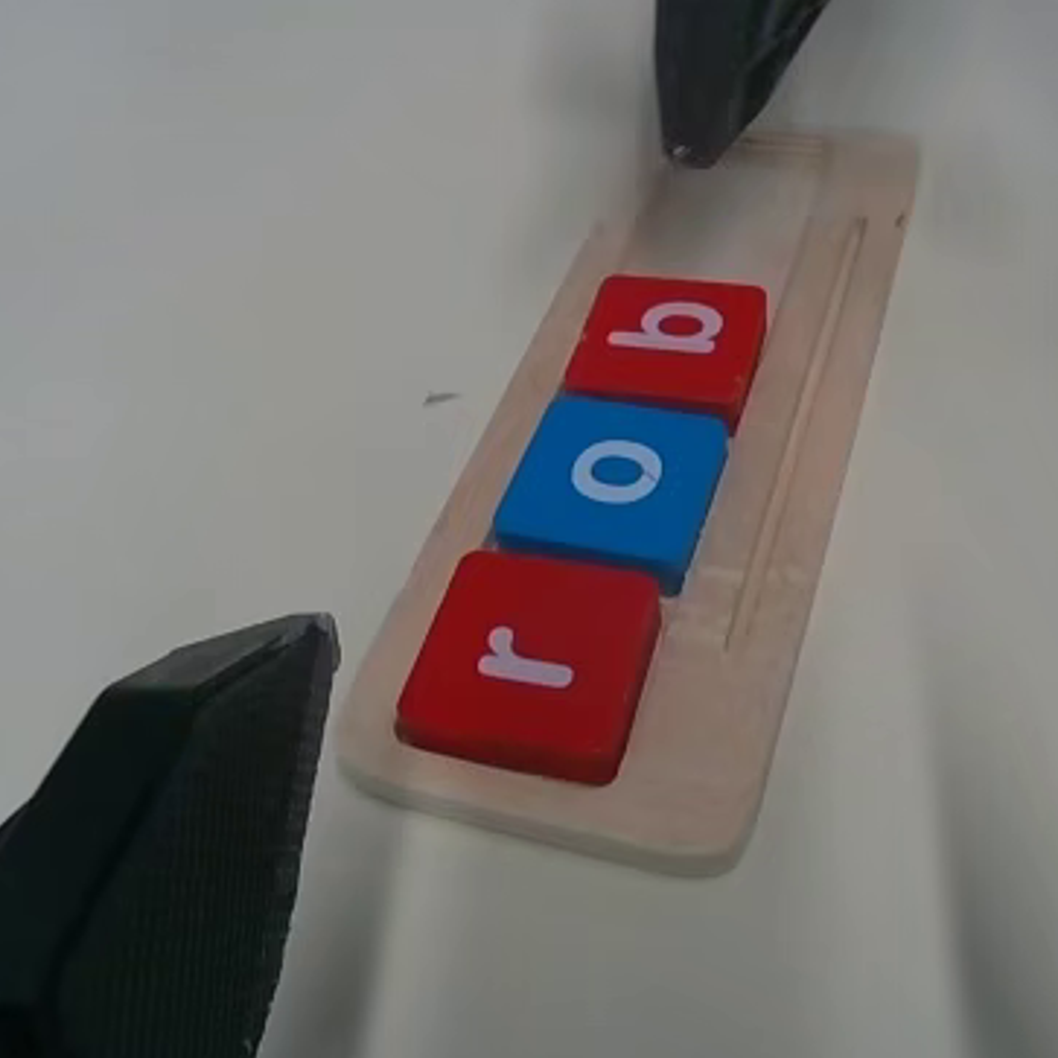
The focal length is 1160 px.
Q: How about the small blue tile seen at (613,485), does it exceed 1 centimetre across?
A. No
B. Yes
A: B. Yes
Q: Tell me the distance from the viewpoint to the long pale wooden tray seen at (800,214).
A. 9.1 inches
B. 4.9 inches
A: A. 9.1 inches
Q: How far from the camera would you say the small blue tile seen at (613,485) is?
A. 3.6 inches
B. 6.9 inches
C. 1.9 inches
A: B. 6.9 inches
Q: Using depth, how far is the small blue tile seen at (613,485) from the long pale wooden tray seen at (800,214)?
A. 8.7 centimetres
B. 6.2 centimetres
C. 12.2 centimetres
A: A. 8.7 centimetres
